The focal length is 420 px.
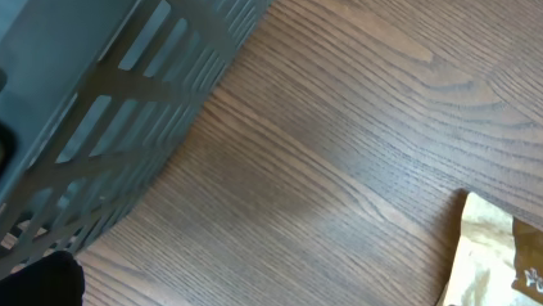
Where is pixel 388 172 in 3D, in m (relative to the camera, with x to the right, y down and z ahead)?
(0.096, 0.016, 0.335)

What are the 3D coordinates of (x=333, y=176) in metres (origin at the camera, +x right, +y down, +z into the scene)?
(0.051, 0.019, 0.340)

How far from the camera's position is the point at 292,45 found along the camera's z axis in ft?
1.114

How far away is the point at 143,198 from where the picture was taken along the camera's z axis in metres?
0.355

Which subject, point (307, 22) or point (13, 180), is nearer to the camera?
point (13, 180)

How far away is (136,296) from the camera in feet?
1.183

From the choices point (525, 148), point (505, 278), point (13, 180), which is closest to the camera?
point (13, 180)

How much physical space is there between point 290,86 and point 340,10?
7.5cm

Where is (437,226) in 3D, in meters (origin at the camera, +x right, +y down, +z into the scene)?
(0.135, 0.060, 0.333)

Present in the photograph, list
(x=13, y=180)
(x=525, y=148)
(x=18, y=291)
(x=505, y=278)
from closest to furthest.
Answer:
(x=18, y=291) < (x=13, y=180) < (x=505, y=278) < (x=525, y=148)

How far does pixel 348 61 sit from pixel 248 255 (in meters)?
0.179

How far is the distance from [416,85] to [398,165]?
2.64 inches

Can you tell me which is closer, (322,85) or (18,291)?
(18,291)

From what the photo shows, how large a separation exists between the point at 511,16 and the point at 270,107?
0.700ft

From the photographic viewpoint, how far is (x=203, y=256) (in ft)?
1.159

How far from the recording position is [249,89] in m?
0.344

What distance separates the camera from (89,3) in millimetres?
104

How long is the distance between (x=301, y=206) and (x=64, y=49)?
25.9 centimetres

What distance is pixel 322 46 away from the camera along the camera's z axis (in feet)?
1.106

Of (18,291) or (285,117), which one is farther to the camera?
(285,117)

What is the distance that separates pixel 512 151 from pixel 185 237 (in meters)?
0.278

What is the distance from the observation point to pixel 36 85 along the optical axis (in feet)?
0.347

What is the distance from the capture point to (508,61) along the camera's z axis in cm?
32.2
